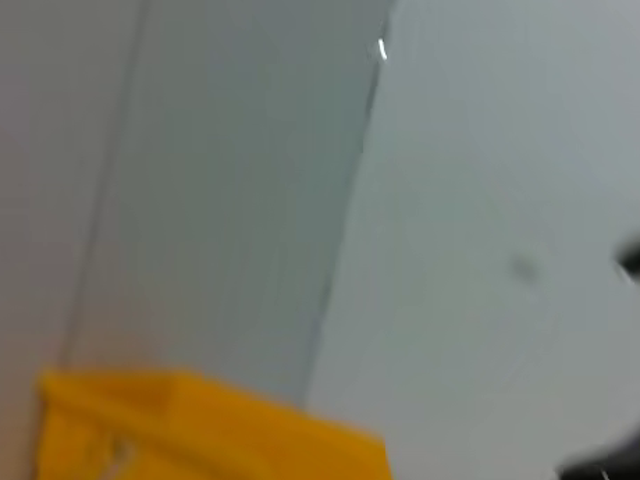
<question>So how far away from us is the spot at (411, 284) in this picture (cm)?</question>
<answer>Roughly 88.1 centimetres.</answer>
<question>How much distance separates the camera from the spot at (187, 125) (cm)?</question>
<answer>Roughly 62.5 centimetres.</answer>
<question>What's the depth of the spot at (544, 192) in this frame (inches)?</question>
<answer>Roughly 33.0 inches.</answer>
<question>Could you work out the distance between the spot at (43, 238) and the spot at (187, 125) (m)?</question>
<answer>Roughly 0.154 metres.</answer>
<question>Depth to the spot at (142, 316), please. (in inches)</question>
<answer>Roughly 24.4 inches.</answer>
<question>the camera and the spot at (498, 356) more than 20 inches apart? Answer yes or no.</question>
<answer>Yes.</answer>
